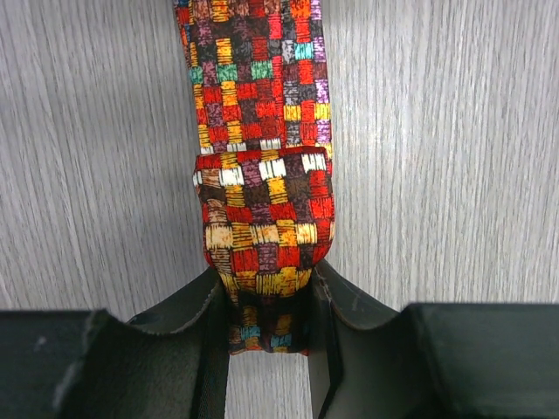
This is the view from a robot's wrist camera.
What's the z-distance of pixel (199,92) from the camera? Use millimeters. Its depth is about 129 millimeters.
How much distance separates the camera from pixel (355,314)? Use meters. Somewhere near 0.077 meters.
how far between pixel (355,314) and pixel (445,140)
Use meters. The distance is about 0.102 meters.
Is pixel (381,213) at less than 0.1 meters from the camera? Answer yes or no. no
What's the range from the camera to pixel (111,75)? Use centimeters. The depth is 13.4 centimeters.
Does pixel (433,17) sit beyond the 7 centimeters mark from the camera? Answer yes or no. yes
